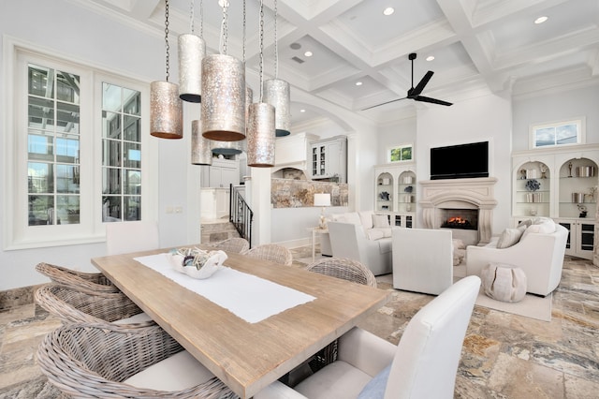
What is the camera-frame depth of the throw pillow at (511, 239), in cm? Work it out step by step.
Edges: (518, 228), (500, 248)
Physical size parallel to the image plane ~ 33.0 cm
Apparent size = sqrt((518 - 500)**2 + (248 - 228)**2) = 27 px
Focal length ~ 270 px
Distance = focal length * physical size / apparent size = 270 * 33.0 / 27 = 330.0 cm
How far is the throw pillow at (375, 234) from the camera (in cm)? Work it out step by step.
Edges: (366, 233), (385, 233)
Physical size parallel to the image plane ~ 35.8 cm
Apparent size = 385 - 366 = 19 px
Distance = focal length * physical size / apparent size = 270 * 35.8 / 19 = 508.7 cm
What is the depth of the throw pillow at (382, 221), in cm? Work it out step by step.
Edges: (372, 221), (389, 221)
Physical size parallel to the image plane ~ 34.4 cm
Apparent size = 389 - 372 = 17 px
Distance = focal length * physical size / apparent size = 270 * 34.4 / 17 = 546.4 cm
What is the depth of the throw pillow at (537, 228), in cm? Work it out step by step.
Edges: (523, 232), (556, 227)
Physical size parallel to the image plane ~ 37.5 cm
Apparent size = sqrt((556 - 523)**2 + (232 - 227)**2) = 33 px
Distance = focal length * physical size / apparent size = 270 * 37.5 / 33 = 306.8 cm
